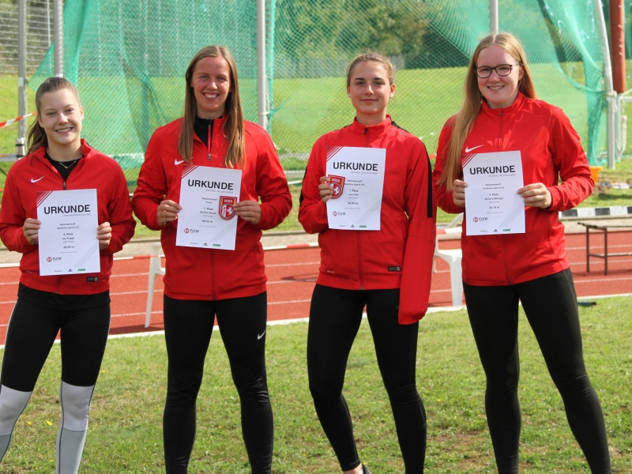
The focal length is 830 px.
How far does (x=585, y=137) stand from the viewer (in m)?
17.4

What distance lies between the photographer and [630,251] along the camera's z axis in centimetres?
1272

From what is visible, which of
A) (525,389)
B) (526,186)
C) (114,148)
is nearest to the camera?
(526,186)

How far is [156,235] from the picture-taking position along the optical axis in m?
13.6

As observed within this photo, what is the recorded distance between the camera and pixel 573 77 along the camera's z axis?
16675 mm

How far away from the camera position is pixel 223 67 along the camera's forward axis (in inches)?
151

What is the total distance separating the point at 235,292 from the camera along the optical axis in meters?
3.81

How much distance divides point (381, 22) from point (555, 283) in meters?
11.6

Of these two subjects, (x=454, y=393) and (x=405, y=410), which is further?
(x=454, y=393)

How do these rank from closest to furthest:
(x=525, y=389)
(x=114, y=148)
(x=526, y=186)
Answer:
1. (x=526, y=186)
2. (x=525, y=389)
3. (x=114, y=148)

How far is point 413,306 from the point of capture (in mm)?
3674

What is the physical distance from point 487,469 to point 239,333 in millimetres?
1561

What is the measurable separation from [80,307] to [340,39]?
11334 millimetres

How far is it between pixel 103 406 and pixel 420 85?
1131 centimetres

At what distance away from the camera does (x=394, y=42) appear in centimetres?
1471

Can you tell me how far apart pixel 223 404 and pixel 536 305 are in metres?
2.53

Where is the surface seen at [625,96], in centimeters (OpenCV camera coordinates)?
(802, -364, 2162)

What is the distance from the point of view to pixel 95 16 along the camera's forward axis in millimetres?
12810

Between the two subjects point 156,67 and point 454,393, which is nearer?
point 454,393

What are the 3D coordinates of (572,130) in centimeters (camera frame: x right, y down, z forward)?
(114, -47, 370)

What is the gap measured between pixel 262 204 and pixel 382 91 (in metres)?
0.77

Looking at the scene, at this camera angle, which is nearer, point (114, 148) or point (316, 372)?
point (316, 372)

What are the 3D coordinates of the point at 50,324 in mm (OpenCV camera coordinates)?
(-1212, 398, 3767)
